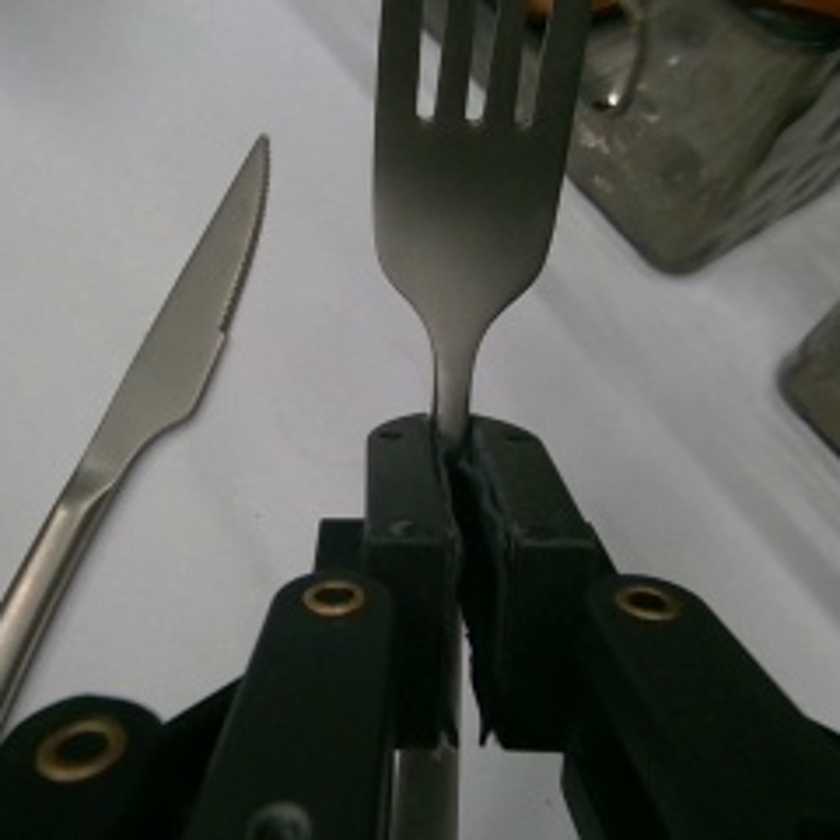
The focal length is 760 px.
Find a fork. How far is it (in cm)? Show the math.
Pixel: (470, 169)
Endpoints: (374, 218), (549, 229)
Span in pixels = √((549 - 374)² + (229 - 218)²) = 175 px
Physical span ≈ 2.1 cm
Depth = focal length · physical span / span in pixels = 760 · 2.1 / 175 = 9.1 cm
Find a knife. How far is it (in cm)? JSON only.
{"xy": [162, 390], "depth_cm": 19.9}
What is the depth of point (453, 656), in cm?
7.9
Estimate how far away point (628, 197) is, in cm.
20.3
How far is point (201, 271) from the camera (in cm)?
21.4
